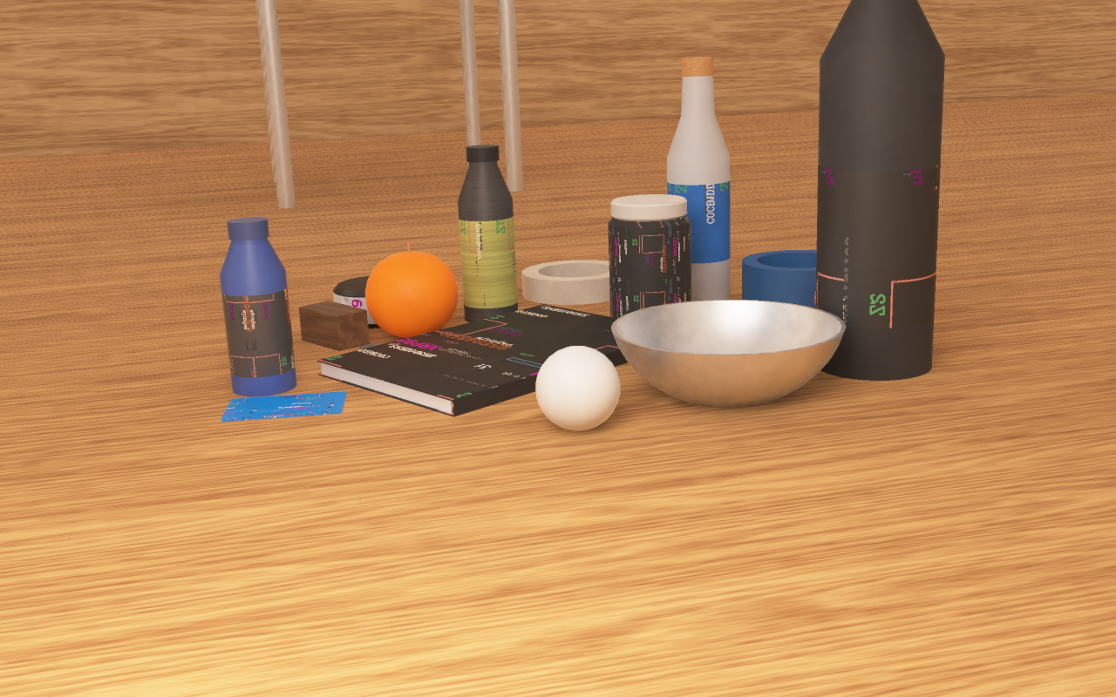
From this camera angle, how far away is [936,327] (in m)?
1.041

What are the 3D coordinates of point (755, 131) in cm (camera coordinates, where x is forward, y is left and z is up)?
(296.8, -48.6, 53.3)

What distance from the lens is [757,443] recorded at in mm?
771

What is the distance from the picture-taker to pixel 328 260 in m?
1.468

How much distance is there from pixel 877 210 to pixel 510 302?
37.9cm

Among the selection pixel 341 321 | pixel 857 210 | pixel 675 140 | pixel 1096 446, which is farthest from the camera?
pixel 675 140

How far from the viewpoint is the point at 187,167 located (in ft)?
8.701

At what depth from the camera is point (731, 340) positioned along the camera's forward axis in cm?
93.6

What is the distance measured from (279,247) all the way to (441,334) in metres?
0.616

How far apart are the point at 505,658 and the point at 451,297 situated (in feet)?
1.874

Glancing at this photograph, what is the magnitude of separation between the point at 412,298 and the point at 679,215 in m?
0.243

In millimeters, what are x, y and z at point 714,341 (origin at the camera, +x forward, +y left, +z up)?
(937, -122, 6)

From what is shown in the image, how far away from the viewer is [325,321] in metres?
1.046

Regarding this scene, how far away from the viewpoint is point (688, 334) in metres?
0.937

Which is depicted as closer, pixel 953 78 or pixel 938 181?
pixel 938 181

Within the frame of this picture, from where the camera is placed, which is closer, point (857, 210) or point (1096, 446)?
point (1096, 446)

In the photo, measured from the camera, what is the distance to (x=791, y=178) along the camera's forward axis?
2.068 meters
